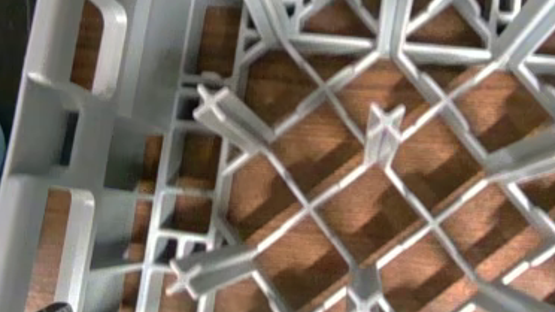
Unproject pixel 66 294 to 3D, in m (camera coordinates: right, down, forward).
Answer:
(-0.078, 0.051, 0.183)

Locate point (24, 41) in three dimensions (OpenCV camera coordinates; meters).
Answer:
(-0.137, -0.062, 0.269)

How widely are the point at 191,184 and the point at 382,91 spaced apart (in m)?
0.104

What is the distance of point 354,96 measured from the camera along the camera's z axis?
0.772 ft

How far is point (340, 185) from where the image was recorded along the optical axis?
0.215 meters

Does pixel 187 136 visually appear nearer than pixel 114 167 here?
No

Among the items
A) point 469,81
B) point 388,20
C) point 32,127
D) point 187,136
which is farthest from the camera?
point 187,136

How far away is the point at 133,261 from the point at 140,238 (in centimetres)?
1.9

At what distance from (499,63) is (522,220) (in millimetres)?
73

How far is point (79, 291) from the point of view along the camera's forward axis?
0.183m

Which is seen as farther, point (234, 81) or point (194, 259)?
point (234, 81)

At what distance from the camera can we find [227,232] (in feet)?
0.752

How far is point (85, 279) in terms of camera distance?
187mm

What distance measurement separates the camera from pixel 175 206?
0.792ft

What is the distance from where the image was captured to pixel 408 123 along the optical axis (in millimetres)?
230

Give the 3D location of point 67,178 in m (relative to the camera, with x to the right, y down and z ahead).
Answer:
(-0.070, 0.008, 0.168)

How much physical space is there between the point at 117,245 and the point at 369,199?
0.117 meters

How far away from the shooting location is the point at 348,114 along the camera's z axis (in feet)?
0.771

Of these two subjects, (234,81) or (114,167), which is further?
(234,81)

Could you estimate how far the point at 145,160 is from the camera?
0.243 metres

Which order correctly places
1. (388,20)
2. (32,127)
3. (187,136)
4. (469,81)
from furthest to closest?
(187,136) > (469,81) > (388,20) > (32,127)

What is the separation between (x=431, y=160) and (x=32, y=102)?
0.167 metres

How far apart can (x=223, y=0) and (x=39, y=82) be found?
116 mm
